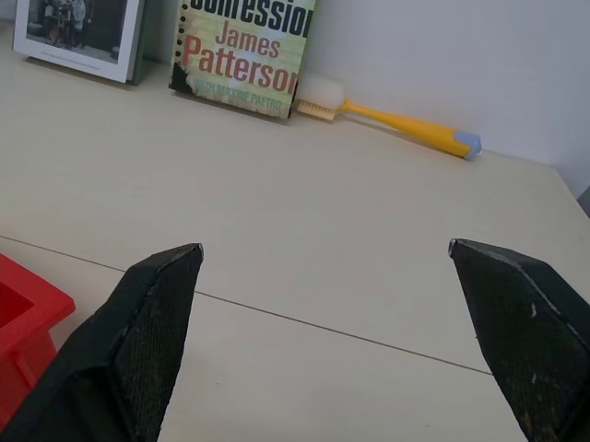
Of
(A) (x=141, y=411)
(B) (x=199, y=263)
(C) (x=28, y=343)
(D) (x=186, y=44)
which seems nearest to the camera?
(A) (x=141, y=411)

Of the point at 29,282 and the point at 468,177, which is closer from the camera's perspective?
the point at 29,282

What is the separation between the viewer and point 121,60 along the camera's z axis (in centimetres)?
47.6

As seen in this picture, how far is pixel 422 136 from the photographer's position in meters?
0.541

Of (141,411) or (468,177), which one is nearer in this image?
(141,411)

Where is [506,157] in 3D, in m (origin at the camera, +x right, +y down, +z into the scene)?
(0.342, -0.098, 0.574)

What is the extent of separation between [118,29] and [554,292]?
55.3 centimetres

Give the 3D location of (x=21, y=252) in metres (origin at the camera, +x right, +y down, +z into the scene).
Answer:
(-0.195, 0.024, 0.257)

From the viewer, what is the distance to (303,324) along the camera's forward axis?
10.20 inches

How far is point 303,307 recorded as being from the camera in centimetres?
27.1

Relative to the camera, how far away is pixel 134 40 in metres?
0.472

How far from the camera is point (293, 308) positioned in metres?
0.269

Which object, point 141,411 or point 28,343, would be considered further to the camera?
point 28,343

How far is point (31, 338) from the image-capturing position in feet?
0.486

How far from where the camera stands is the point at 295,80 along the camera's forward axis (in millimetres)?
484

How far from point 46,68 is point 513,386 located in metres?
0.619

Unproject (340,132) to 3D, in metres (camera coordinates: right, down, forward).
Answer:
(0.071, -0.126, 0.523)

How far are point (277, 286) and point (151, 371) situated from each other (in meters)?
0.215

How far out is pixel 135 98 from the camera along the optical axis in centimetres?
47.9

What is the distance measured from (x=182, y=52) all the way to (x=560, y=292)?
520mm

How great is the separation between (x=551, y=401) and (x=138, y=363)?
7.3cm

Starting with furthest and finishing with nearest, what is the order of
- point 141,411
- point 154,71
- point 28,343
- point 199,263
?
point 154,71 → point 28,343 → point 199,263 → point 141,411

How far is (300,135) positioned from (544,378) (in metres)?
0.449
